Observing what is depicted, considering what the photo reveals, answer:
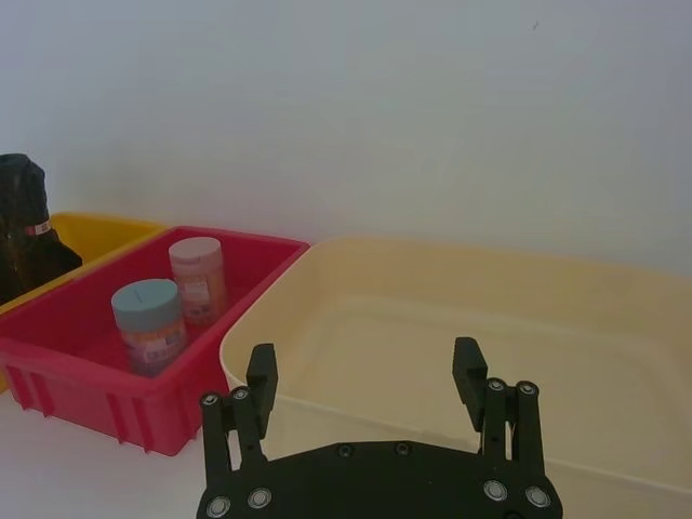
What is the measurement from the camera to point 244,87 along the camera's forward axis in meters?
0.44

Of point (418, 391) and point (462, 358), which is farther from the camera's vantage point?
point (418, 391)

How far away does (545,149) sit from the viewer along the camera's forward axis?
1.226ft

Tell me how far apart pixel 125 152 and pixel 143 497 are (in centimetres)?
40.0

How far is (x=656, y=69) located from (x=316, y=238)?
34.4 centimetres

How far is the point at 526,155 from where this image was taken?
37.9cm

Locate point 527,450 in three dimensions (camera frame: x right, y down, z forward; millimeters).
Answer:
(53, 56, 124)

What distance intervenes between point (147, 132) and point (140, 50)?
87 mm

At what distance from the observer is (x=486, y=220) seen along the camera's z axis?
0.41 metres

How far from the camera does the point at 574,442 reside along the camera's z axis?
0.29 m

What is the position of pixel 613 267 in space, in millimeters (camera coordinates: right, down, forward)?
(231, 7, 366)

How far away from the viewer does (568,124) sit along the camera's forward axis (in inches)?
14.24

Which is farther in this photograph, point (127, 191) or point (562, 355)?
point (127, 191)

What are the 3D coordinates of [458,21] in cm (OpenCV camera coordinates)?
(9.6, -20.5, 36.2)

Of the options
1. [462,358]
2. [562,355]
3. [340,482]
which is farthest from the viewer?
[562,355]

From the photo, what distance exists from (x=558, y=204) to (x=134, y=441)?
0.40 meters

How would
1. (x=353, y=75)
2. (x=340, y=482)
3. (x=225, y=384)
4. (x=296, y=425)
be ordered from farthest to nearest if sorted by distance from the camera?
(x=353, y=75) → (x=225, y=384) → (x=296, y=425) → (x=340, y=482)

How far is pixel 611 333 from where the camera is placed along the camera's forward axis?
1.227 feet

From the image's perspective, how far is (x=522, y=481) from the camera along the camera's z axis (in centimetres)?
10.4

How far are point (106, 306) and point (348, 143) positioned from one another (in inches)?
11.37

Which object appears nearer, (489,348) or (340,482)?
(340,482)

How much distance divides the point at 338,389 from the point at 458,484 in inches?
10.35

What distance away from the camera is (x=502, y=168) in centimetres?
38.9
